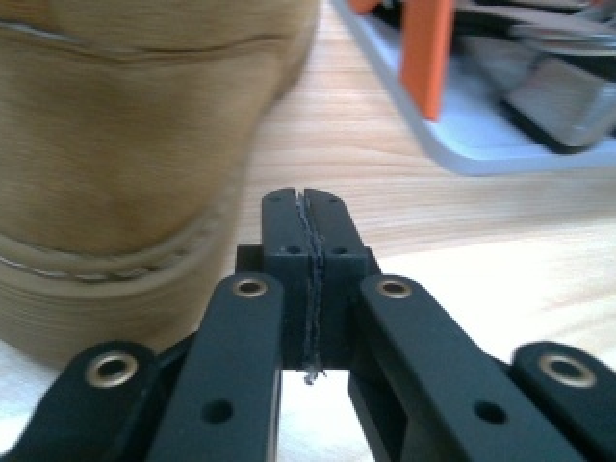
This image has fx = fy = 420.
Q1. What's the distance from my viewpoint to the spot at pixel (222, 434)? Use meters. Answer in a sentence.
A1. It's 0.05 meters away.

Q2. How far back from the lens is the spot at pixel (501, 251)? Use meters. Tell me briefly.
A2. 0.21 meters.

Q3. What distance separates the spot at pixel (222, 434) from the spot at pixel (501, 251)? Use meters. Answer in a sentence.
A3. It comes to 0.19 meters.

